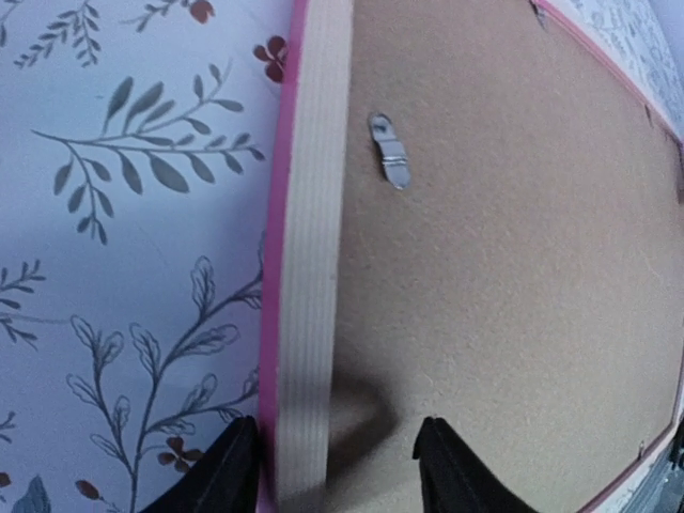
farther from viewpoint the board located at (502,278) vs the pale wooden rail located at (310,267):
the board
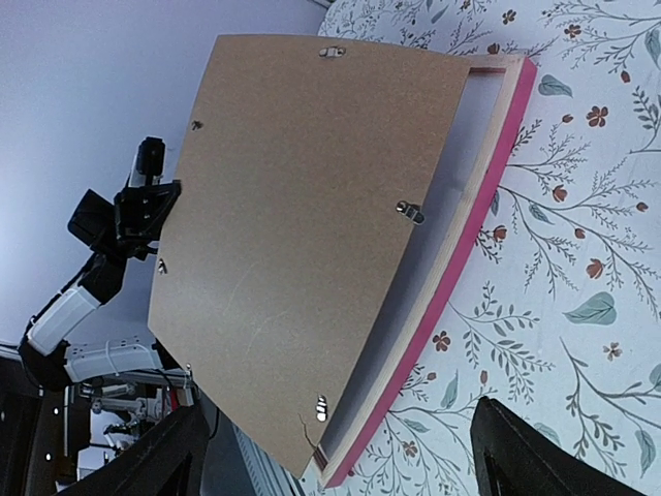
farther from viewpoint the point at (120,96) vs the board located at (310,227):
the point at (120,96)
